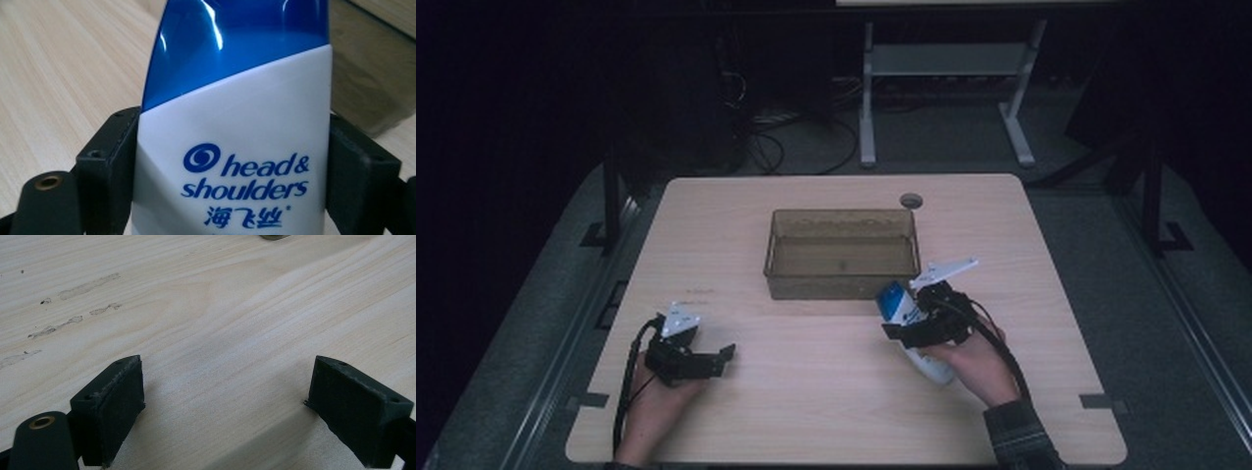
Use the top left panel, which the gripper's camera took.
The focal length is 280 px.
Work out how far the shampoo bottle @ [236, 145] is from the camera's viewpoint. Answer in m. 0.08 m
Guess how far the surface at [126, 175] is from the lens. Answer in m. 0.08 m
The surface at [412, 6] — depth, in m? 0.21 m
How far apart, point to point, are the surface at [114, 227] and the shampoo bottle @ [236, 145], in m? 0.04 m
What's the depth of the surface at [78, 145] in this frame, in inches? 7 in
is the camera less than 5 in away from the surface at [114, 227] Yes
